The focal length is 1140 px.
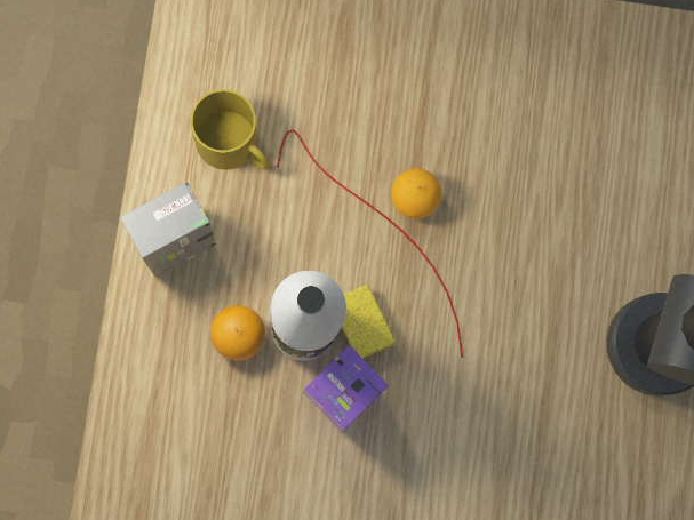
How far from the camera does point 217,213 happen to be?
61.82 inches

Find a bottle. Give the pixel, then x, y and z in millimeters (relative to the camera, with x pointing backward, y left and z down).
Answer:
(306, 314), at (-1263, 45, 61)

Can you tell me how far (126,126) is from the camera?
7.306ft

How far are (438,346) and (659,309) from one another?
0.993 feet

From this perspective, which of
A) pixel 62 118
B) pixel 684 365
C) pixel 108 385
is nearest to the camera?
pixel 684 365

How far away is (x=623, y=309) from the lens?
5.103 ft

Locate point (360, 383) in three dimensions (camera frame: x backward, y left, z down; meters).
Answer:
(-1.423, -0.017, 0.155)

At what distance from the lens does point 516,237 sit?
1592 millimetres

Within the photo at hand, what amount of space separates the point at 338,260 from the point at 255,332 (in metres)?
0.167

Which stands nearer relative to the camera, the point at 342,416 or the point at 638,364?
the point at 342,416

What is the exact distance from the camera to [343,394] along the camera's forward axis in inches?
55.90

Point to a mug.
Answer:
(226, 130)

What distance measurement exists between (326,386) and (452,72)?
1.652 ft

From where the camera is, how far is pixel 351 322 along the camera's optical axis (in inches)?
60.12

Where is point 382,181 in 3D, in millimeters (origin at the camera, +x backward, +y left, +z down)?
(-1592, -49, -110)

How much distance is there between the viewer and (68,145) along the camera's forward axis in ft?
7.261

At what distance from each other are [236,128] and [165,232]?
0.249m

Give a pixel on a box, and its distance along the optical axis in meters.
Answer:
[345, 389], 1.421 meters

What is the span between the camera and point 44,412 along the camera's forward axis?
212.7 centimetres

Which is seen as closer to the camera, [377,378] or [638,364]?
[377,378]
